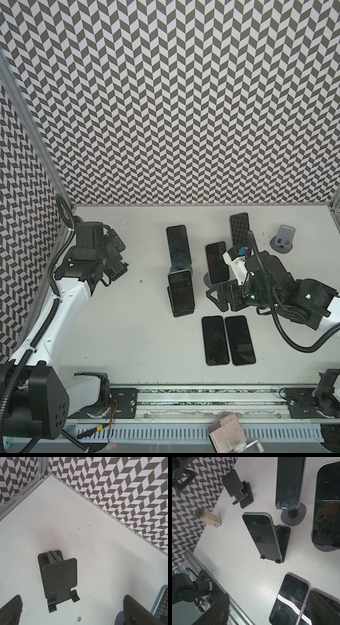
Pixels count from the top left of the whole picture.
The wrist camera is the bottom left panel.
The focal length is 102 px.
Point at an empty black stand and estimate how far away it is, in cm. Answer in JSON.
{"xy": [60, 580], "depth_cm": 21.1}
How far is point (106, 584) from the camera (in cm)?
33.2
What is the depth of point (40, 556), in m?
0.30
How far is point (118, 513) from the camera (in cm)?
46.2
